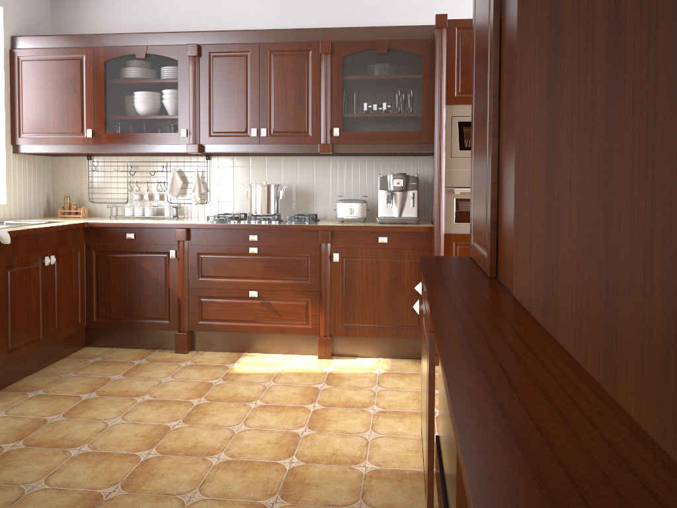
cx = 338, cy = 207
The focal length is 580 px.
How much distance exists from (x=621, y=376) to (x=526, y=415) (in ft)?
2.79

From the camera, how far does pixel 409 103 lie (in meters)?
3.58

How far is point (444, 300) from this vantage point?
1293 millimetres

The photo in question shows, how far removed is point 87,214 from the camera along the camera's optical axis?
13.9ft

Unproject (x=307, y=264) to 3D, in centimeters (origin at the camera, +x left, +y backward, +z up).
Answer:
(19, -358, -35)

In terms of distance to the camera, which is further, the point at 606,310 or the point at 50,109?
the point at 50,109

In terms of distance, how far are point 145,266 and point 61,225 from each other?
1.81ft

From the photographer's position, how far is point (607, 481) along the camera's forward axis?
1.65 ft

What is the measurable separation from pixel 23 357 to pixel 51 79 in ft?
5.88

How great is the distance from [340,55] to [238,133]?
0.81 metres

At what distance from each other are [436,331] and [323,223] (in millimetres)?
2683

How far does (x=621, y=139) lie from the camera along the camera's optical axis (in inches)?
52.6

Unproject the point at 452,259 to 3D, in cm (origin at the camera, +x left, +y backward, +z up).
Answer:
(-39, -201, -18)

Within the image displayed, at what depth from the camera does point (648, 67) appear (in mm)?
1322

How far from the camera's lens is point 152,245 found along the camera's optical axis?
12.1ft

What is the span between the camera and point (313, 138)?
366 cm

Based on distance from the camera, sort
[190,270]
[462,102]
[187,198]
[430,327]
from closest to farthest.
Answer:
[430,327]
[462,102]
[190,270]
[187,198]

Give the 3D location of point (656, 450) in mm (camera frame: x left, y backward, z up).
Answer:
(-307, -564, -234)

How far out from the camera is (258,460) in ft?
7.34

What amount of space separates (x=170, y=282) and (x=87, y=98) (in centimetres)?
133

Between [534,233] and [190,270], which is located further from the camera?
[190,270]

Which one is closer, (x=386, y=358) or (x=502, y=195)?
(x=502, y=195)

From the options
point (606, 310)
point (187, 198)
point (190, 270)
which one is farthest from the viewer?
point (187, 198)
